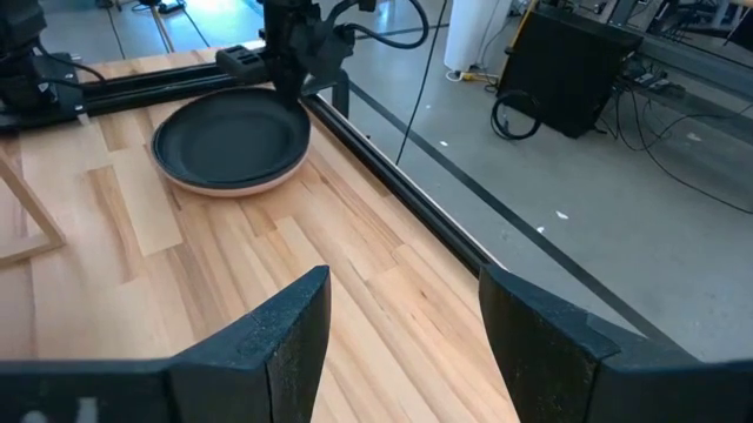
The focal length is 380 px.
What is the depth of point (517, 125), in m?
2.356
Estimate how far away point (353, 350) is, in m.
0.349
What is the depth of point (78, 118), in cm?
54.6
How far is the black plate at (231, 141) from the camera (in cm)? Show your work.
True size ≈ 19.5 cm
Edges: (153, 138), (308, 138)
Size in pixels = 308 - 153 = 155 px
Distance = focal length · true size / size in pixels = 380 · 19.5 / 155 = 47.8 cm
